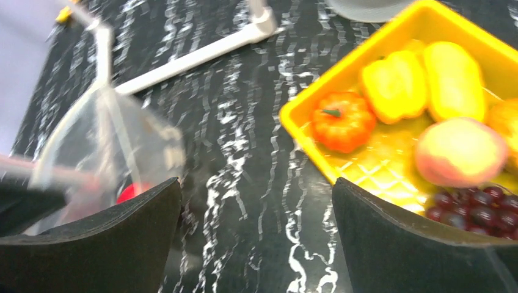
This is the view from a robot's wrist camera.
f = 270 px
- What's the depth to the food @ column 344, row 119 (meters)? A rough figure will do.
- Looks like 0.33m.
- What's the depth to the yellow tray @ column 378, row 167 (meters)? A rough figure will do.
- Looks like 0.35m.
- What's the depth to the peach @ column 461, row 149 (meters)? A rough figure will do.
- Looks like 0.26m.
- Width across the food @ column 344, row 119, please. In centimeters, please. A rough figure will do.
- About 8cm, judging by the image.
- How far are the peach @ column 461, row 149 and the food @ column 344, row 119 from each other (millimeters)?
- I'd say 125mm.
